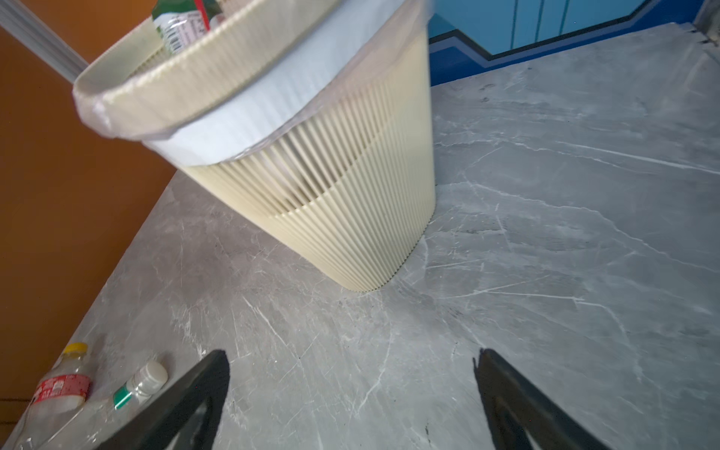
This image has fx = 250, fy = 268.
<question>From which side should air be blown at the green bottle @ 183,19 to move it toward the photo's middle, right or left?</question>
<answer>left</answer>
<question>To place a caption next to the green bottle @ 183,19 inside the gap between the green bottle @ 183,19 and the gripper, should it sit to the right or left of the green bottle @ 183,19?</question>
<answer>right</answer>
